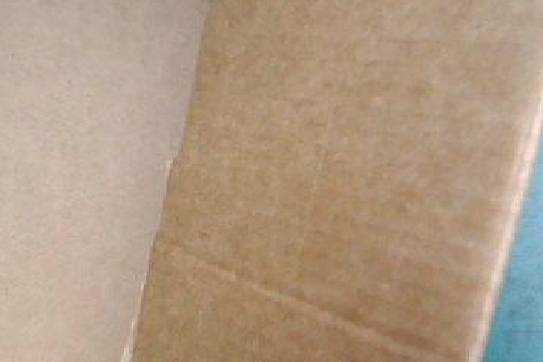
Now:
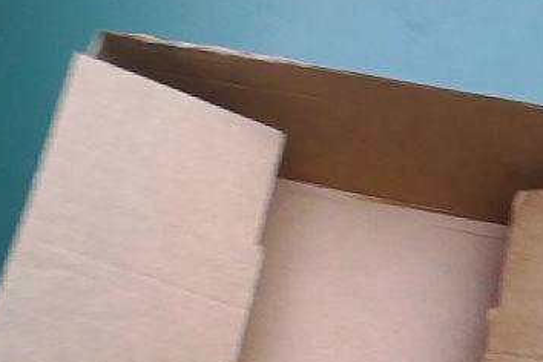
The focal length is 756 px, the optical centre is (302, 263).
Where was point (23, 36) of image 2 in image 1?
out of view
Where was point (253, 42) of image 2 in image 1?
out of view
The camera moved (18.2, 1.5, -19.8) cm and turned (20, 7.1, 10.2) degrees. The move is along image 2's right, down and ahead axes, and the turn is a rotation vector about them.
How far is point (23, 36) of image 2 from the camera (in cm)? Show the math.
In image 1: out of view, so can't triangulate
Depth ≈ 49.7 cm
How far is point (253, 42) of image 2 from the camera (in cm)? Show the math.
In image 1: out of view, so can't triangulate
Depth ≈ 48.0 cm
